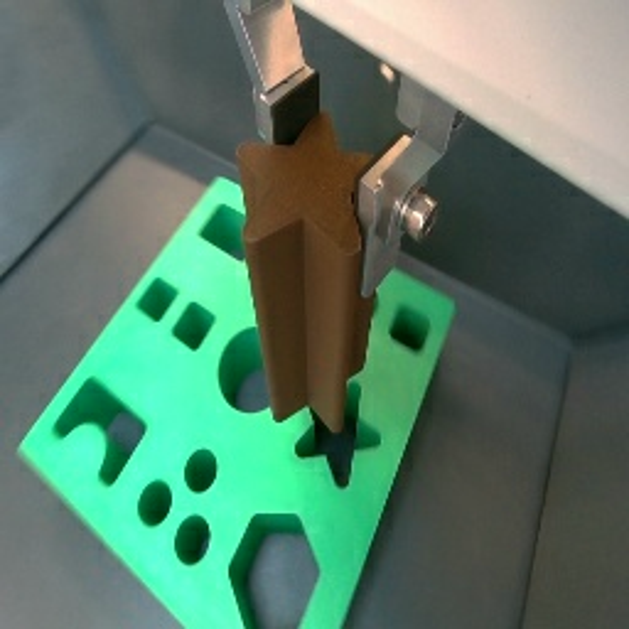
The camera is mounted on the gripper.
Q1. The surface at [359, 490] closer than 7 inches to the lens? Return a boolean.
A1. False

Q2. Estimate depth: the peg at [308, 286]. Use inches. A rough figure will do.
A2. 5

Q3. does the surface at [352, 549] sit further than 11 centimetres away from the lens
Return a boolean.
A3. True

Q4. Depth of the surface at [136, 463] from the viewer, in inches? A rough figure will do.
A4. 10

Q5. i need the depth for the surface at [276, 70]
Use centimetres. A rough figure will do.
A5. 13

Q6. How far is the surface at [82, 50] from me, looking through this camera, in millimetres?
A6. 421

